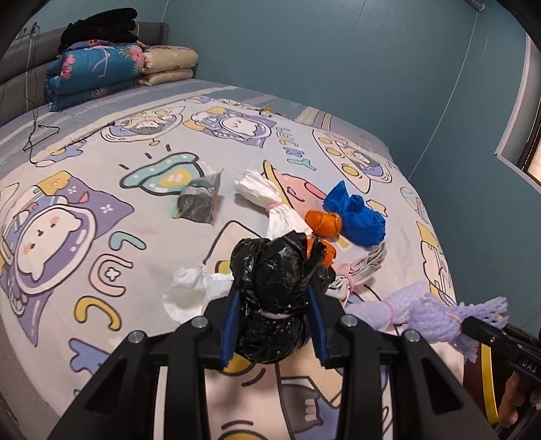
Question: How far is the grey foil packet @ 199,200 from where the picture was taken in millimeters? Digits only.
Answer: 273

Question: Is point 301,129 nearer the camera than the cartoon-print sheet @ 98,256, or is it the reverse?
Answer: cartoon-print sheet @ 98,256

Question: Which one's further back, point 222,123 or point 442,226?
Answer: point 442,226

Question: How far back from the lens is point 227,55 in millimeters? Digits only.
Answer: 1416

